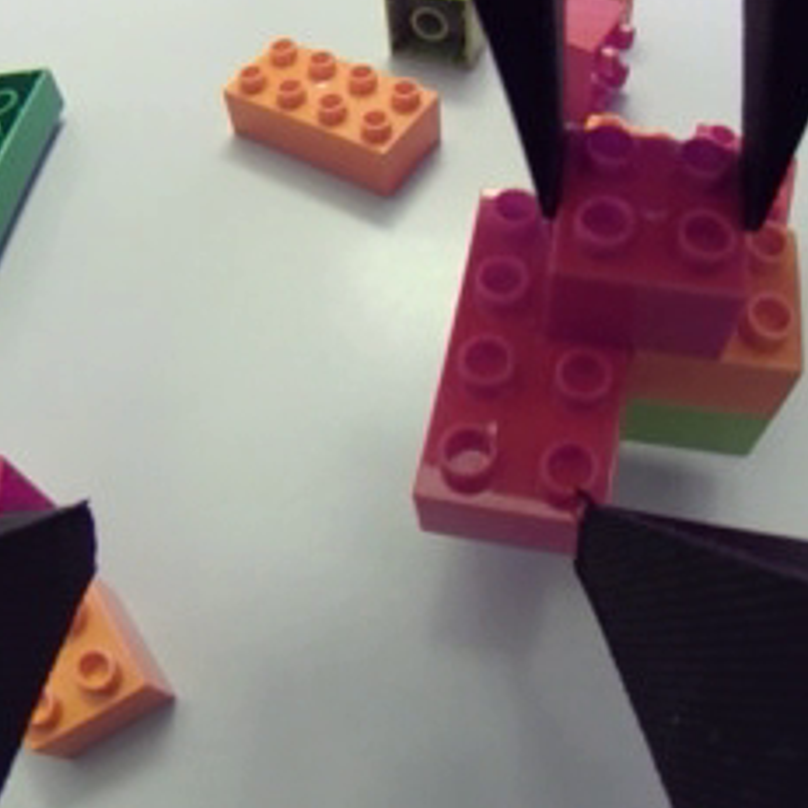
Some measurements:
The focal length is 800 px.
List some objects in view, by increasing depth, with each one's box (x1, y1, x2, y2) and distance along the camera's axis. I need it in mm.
- orange toy brick: [626, 224, 805, 420], 119 mm
- green toy brick: [619, 399, 770, 455], 142 mm
- orange toy brick: [24, 577, 175, 759], 144 mm
- orange toy brick: [224, 38, 441, 196], 224 mm

